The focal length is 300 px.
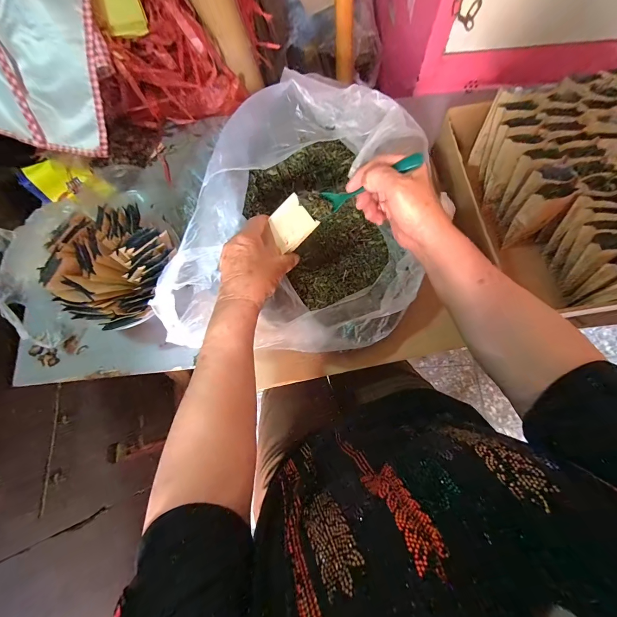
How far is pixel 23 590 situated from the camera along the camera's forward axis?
0.447m

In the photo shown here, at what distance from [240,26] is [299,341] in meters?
0.540

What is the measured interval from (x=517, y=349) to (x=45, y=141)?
67.7 cm

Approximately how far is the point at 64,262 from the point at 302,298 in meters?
0.291

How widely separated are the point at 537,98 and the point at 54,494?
3.116 feet

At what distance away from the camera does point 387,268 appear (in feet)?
1.326

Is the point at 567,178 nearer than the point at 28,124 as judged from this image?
Yes

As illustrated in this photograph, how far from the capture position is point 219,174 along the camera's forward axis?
1.268 feet

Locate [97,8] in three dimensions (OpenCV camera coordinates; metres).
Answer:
(-0.286, -0.405, 0.408)

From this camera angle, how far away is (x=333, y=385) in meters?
0.537

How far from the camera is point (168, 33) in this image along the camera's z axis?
45.4 centimetres

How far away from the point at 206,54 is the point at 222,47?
0.061m

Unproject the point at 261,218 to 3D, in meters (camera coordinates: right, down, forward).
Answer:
(-0.059, -0.112, 0.378)

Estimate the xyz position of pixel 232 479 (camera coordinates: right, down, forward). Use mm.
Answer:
(-64, 143, 254)

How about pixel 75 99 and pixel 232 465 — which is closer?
pixel 232 465

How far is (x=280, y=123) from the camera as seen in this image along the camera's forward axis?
0.406 metres

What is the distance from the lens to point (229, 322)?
30.0 centimetres

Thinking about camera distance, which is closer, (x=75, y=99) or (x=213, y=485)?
(x=213, y=485)

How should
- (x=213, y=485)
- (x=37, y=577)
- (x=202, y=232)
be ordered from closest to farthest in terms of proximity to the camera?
(x=213, y=485)
(x=202, y=232)
(x=37, y=577)

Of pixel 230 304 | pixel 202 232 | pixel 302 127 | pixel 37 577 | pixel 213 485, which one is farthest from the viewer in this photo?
pixel 37 577

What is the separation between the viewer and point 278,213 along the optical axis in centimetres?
37.5

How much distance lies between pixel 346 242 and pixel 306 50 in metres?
0.619

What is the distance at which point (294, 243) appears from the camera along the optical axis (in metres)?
0.375
